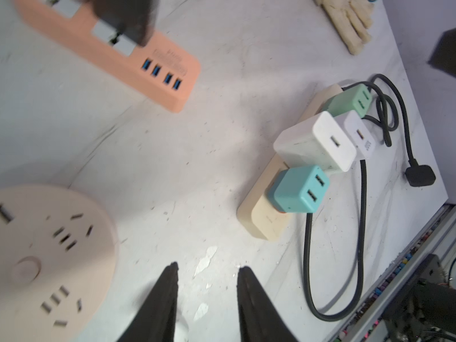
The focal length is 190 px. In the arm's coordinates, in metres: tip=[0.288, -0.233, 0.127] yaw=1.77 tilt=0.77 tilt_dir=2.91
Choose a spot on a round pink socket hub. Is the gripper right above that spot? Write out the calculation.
Round pink socket hub: pixel (16, 251)
Spot straight below the gripper: (170, 246)
Gap right in the image ≈ -0.109 m
Gap up in the image ≈ 0.008 m, ignoring height (the point only appears below the landing spot because of the viewpoint)
Image right, in the arm's axes = (cos(yaw), sin(yaw)) = (cos(1.77), sin(1.77)) = (-0.198, 0.980)
Image up, in the arm's axes = (-sin(yaw), cos(yaw)) = (-0.980, -0.198)
Move = gap right · image right + gap up · image up = -0.109 · (-0.198, 0.980) + 0.008 · (-0.980, -0.198) = (0.014, -0.108) m
Goal = tip + move = (0.288, -0.233) + (0.014, -0.108) = (0.302, -0.341) m
Distance to move = √(0.014² + (-0.108)²) = 0.109 m
Lined up (within 0.02 m)? 0.109 ≥ 0.02, so no
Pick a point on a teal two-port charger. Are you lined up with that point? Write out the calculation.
Teal two-port charger: pixel (296, 189)
Spot straight below the gripper: (170, 246)
Gap right in the image ≈ 0.101 m
Gap up in the image ≈ 0.050 m
Image right, in the arm's axes = (cos(yaw), sin(yaw)) = (cos(1.77), sin(1.77)) = (-0.198, 0.980)
Image up, in the arm's axes = (-sin(yaw), cos(yaw)) = (-0.980, -0.198)
Move = gap right · image right + gap up · image up = 0.101 · (-0.198, 0.980) + 0.050 · (-0.980, -0.198) = (-0.069, 0.089) m
Goal = tip + move = (0.288, -0.233) + (-0.069, 0.089) = (0.219, -0.144) m
Distance to move = √((-0.069)² + 0.089²) = 0.113 m
Lined up (within 0.02 m)? 0.113 ≥ 0.02, so no
